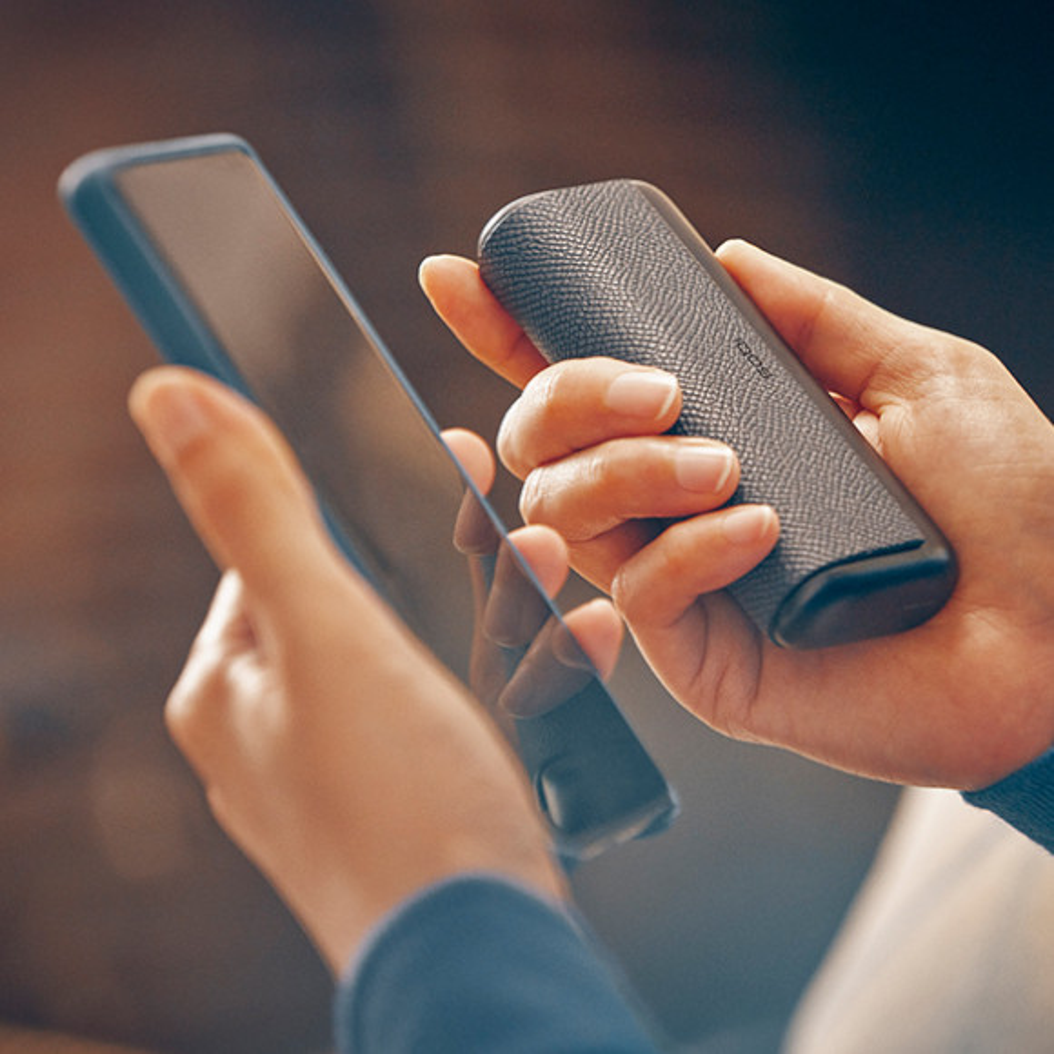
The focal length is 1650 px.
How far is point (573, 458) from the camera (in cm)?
32.1
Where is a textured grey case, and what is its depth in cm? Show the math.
Location: (716, 366)
Edges: (535, 195), (916, 620)
Apparent size = √((916 − 535)² + (620 − 195)²) = 571 px
True size ≈ 10.9 cm
Depth = focal length × true size / apparent size = 1650 × 10.9 / 571 = 31.5 cm
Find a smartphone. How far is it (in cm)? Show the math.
Location: (366, 457)
Edges: (131, 146), (649, 833)
Apparent size = √((649 − 131)² + (833 − 146)²) = 860 px
True size ≈ 15.1 cm
Depth = focal length × true size / apparent size = 1650 × 15.1 / 860 = 29.0 cm
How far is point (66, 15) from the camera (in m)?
0.408
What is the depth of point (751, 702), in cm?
32.7
